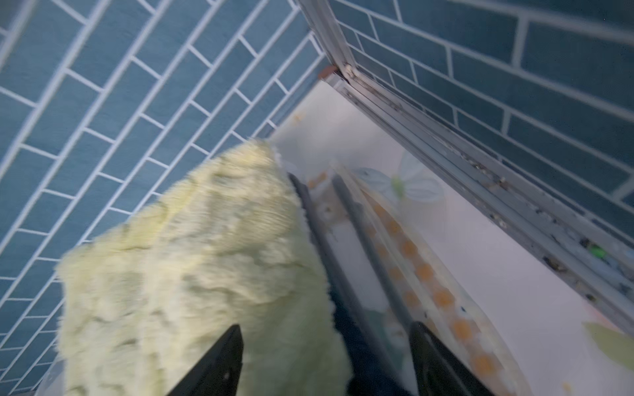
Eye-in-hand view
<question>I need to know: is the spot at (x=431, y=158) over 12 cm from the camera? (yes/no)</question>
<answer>yes</answer>
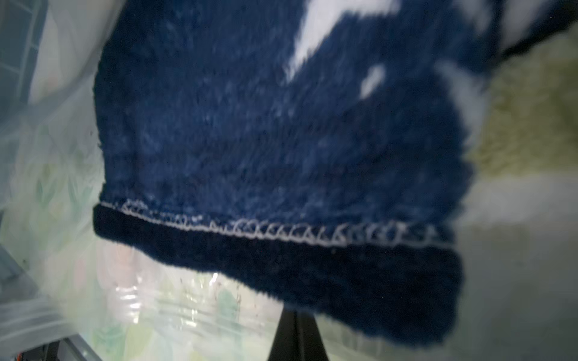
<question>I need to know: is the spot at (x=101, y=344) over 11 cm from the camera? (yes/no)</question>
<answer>yes</answer>
